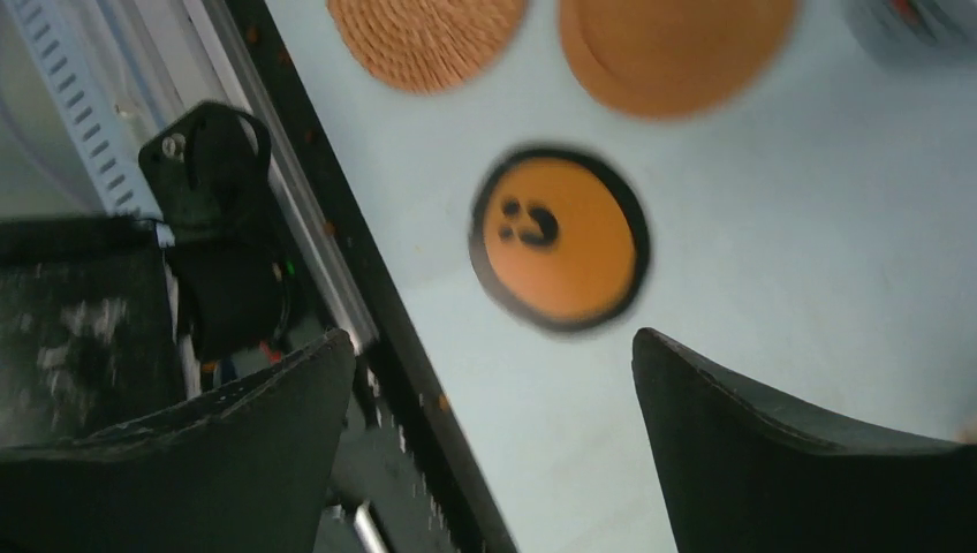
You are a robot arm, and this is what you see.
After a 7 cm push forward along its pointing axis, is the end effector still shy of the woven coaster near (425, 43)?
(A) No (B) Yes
(B) Yes
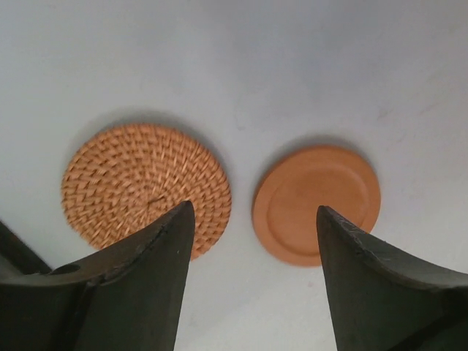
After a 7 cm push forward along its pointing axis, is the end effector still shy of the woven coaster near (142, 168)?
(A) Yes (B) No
(B) No
